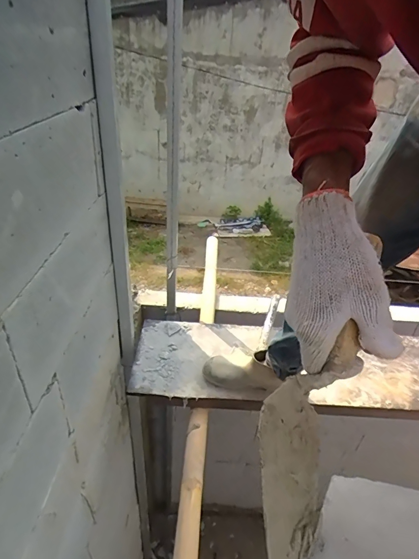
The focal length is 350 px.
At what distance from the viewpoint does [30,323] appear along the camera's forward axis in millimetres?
521

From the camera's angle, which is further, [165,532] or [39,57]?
[165,532]

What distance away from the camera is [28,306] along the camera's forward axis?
0.510m

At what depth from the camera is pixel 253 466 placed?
2.005m

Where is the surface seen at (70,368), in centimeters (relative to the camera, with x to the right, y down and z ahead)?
(-27.8, 17.7, 69.4)

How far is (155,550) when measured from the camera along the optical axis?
7.015 feet

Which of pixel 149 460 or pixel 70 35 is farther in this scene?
pixel 149 460

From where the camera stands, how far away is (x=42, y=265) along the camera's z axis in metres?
0.547

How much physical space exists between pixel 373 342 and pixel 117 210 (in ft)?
2.336

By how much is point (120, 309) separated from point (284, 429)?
77.6 centimetres

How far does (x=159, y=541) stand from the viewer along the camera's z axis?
2.178 metres

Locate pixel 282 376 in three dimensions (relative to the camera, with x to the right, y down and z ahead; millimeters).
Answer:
(183, 244, 876)

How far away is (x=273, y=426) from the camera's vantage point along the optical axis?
29.8 cm

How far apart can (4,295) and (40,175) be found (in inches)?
7.26

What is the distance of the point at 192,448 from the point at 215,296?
624 millimetres

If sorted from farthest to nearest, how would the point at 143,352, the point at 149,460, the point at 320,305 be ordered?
the point at 149,460 > the point at 143,352 > the point at 320,305

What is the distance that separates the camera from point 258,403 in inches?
38.19

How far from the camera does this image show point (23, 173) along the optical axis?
470mm

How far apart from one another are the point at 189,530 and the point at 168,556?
70.67 inches

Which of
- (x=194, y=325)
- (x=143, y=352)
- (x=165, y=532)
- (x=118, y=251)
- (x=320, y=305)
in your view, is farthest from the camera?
(x=165, y=532)

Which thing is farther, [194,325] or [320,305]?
[194,325]

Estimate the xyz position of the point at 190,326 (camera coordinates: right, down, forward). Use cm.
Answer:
(-6.5, 16.0, 118.5)

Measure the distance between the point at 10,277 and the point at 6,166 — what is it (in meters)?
0.144
